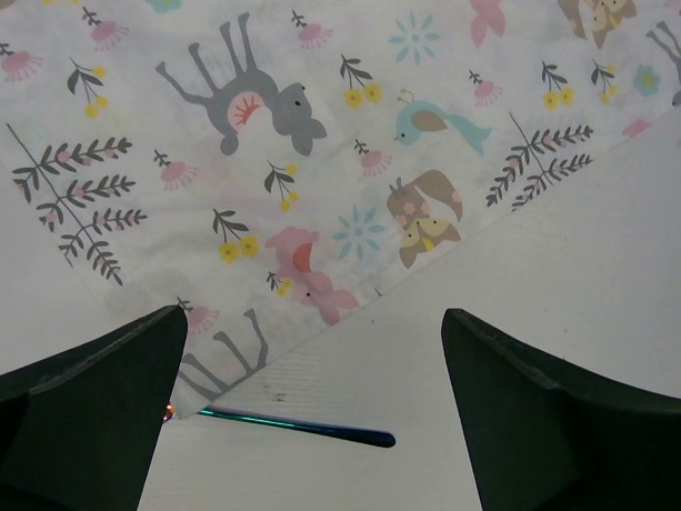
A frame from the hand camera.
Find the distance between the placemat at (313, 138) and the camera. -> 30.4 cm
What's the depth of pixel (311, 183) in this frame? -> 30.4 cm
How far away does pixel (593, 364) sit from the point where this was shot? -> 35.6 cm
